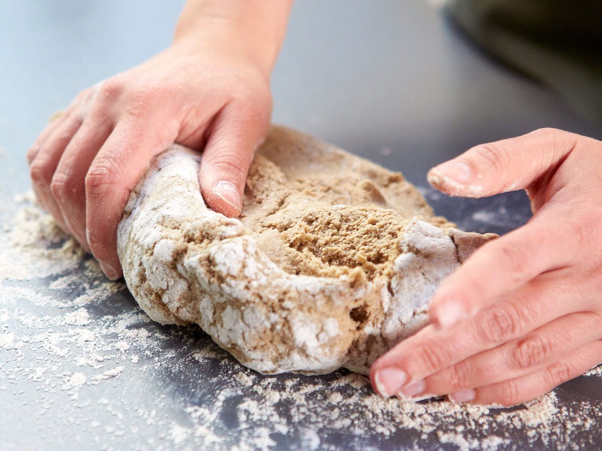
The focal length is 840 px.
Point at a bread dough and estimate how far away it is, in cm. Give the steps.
Position in the image: (289, 255)
Endpoints: (117, 243), (454, 267)
Span in pixels = sqrt((454 - 117)^2 + (267 - 243)^2) = 338 px
Physical span ≈ 16.5 cm
Distance from the camera = focal length * physical span / span in pixels = 840 * 16.5 / 338 = 41.0 cm
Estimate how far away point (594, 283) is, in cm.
39.3
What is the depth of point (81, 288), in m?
0.474
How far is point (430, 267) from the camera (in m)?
0.397
